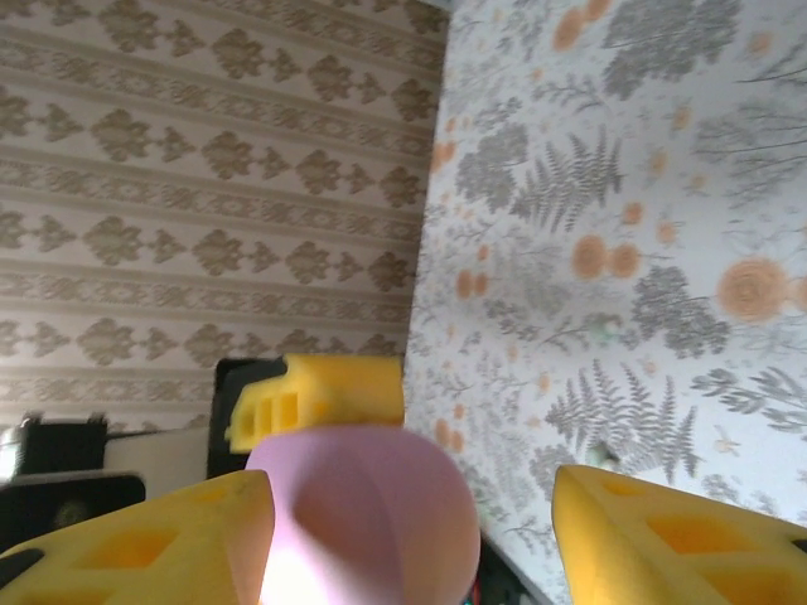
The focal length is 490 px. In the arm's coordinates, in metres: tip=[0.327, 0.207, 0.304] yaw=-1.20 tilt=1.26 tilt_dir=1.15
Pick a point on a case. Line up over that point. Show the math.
Case: pixel (366, 504)
Going straight down, the gripper lands at: (413, 489)
Offset right in the image ≈ 0.002 m
Offset up in the image ≈ -0.002 m
Image right, in the arm's axes = (cos(yaw), sin(yaw)) = (cos(-1.20), sin(-1.20)) = (0.362, -0.932)
Image up, in the arm's axes = (-sin(yaw), cos(yaw)) = (0.932, 0.362)
Move = offset right · image right + offset up · image up = 0.002 · (0.362, -0.932) + (-0.002) · (0.932, 0.362) = (-0.001, -0.003) m
New position = tip + move = (0.327, 0.207) + (-0.001, -0.003) = (0.326, 0.204) m
Distance to move = √((-0.001)² + (-0.003)²) = 0.003 m
Lined up already (within 0.02 m)? 0.003 < 0.02, so yes
